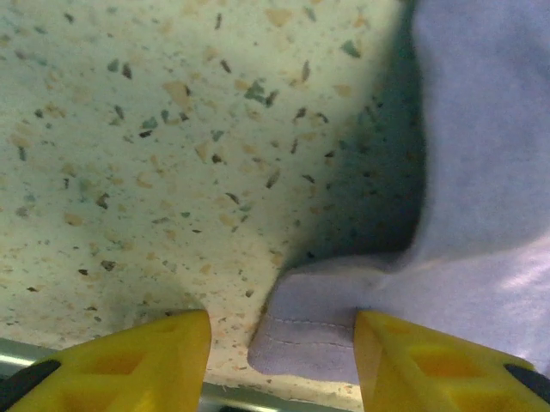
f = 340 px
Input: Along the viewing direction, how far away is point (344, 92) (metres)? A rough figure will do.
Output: 0.06m.
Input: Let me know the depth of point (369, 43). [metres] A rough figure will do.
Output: 0.06m.
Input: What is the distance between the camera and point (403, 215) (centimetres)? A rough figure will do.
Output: 8cm.
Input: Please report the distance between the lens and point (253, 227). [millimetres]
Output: 76mm.
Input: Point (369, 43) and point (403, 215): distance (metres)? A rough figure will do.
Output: 0.04m.
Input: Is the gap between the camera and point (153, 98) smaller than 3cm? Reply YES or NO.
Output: NO.
